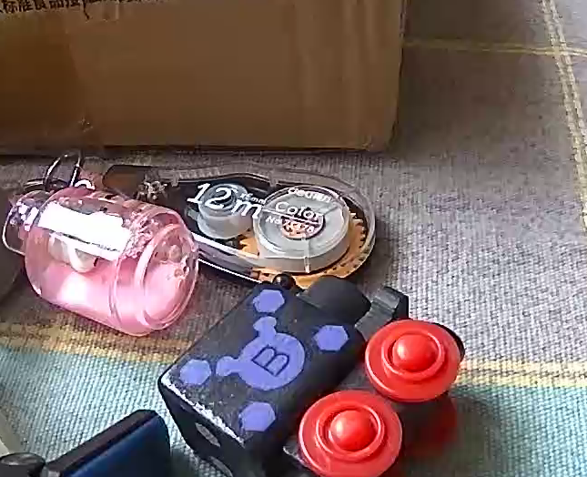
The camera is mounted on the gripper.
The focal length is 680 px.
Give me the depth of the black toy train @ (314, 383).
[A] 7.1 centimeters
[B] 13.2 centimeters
[B] 13.2 centimeters
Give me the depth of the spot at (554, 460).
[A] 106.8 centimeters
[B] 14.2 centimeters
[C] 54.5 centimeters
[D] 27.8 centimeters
[B] 14.2 centimeters
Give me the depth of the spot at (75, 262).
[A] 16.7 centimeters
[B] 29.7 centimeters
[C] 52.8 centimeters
[A] 16.7 centimeters
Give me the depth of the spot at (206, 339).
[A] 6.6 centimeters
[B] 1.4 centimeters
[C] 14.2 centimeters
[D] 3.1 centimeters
[C] 14.2 centimeters
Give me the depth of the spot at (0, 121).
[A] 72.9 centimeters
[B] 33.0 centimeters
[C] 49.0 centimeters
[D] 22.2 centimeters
[D] 22.2 centimeters
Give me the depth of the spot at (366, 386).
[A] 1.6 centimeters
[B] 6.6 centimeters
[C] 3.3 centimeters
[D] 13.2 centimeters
[D] 13.2 centimeters
